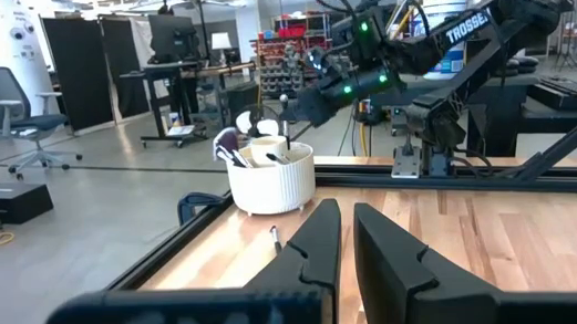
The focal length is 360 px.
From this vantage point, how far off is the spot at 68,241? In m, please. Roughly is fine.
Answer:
2.4
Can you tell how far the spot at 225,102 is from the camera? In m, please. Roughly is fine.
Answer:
4.2
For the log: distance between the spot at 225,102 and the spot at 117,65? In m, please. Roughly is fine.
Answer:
2.3
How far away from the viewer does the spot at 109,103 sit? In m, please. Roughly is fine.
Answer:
5.3
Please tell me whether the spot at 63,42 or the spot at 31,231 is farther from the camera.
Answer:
spot at 63,42
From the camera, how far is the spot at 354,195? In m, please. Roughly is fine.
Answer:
0.6
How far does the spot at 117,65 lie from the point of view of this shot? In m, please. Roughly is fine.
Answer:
5.4
